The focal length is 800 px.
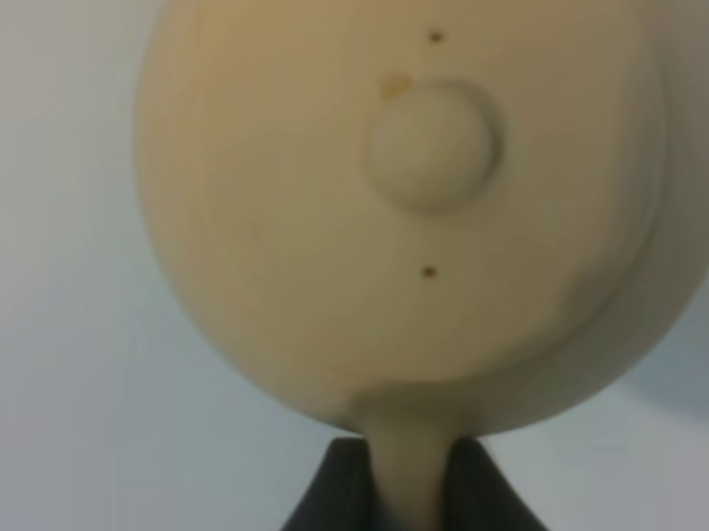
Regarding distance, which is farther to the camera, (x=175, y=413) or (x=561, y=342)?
(x=175, y=413)

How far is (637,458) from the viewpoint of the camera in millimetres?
246

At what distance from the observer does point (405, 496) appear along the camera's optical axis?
10.7 cm

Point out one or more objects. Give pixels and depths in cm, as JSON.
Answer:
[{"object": "teapot", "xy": [433, 185], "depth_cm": 10.2}]

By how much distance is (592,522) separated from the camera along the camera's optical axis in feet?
0.90

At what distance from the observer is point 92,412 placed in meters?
0.27

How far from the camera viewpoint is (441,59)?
4.07 inches

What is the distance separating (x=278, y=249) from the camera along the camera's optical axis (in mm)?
109

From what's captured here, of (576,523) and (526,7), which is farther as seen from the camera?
(576,523)

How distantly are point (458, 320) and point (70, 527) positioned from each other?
0.718 feet

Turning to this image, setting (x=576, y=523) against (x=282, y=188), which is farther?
(x=576, y=523)

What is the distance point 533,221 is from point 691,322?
0.13 m

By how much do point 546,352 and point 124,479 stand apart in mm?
204

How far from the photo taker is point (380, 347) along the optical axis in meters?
0.11

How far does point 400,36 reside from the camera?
10.3 centimetres

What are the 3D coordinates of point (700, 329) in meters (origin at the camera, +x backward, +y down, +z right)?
(-0.211, 0.017, 0.092)

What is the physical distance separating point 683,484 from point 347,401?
0.16 metres

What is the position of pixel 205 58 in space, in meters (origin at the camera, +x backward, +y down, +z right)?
(-0.109, -0.028, -0.020)
